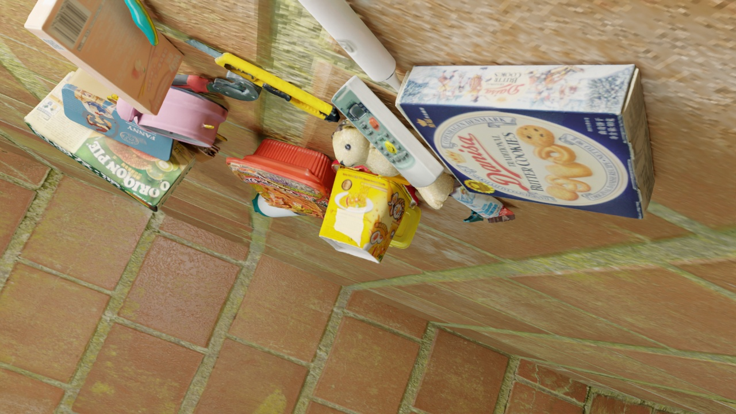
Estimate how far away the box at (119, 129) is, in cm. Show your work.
Opposite edges: (64, 84), (167, 160)
Actual size parallel to the image plane ≈ 19.8 cm
Size in the image = √((167 - 64)² + (160 - 84)²) = 128 px
Focal length ≈ 530 px
Distance = focal length · actual size / size in the image = 530 · 19.8 / 128 = 82.0 cm
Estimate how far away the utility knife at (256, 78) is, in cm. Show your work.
Opposite edges: (187, 40), (339, 119)
Actual size parallel to the image plane ≈ 19.2 cm
Size in the image = √((339 - 187)² + (119 - 40)²) = 171 px
Distance = focal length · actual size / size in the image = 530 · 19.2 / 171 = 59.5 cm
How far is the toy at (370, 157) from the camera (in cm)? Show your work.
Opposite edges: (331, 136), (447, 198)
Actual size parallel to the image plane ≈ 15.4 cm
Size in the image = √((447 - 331)² + (198 - 136)²) = 132 px
Distance = focal length · actual size / size in the image = 530 · 15.4 / 132 = 61.8 cm
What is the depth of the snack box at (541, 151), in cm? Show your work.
Opposite edges: (396, 106), (644, 106)
Actual size parallel to the image plane ≈ 21.9 cm
Size in the image = 644 - 396 = 248 px
Distance = focal length · actual size / size in the image = 530 · 21.9 / 248 = 46.8 cm
